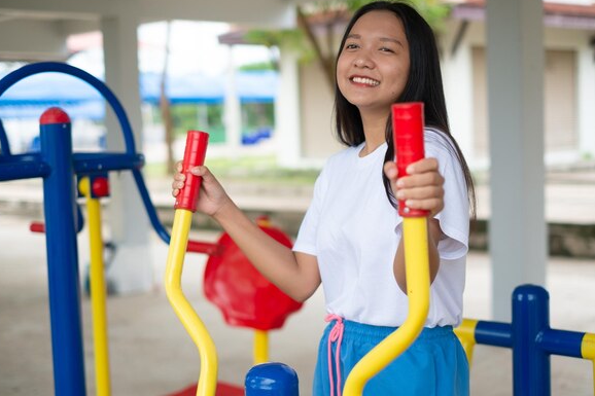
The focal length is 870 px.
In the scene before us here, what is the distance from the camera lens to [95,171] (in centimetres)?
223

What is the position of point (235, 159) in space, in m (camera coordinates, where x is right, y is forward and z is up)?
(-1.21, 16.94, 0.74)

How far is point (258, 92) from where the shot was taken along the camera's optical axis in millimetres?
20545

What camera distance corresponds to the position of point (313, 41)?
9602 millimetres

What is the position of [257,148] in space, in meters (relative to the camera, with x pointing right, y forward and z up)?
(-1.03, 22.75, 1.29)

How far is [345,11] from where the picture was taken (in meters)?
11.0

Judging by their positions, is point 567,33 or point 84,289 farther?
point 567,33

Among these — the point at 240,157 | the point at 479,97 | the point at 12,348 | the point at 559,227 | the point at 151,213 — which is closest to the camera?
the point at 151,213

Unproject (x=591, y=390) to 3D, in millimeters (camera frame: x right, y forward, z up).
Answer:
(1218, 3605, -798)

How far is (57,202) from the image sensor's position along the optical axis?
6.39ft

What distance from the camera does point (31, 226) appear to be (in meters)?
2.58

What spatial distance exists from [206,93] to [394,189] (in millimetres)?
17809

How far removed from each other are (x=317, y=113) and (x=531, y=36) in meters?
8.85

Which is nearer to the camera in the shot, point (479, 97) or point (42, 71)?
point (42, 71)

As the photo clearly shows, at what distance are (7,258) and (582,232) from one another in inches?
195

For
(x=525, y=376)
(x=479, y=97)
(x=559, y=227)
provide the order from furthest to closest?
1. (x=479, y=97)
2. (x=559, y=227)
3. (x=525, y=376)

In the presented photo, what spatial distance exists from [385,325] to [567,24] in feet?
32.5

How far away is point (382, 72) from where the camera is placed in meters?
1.37

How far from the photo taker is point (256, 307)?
7.85 feet

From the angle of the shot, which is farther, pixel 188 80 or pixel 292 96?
pixel 188 80

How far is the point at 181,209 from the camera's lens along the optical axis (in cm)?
135

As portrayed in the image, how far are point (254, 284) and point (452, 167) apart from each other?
1210mm

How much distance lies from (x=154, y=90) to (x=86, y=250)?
8.84m
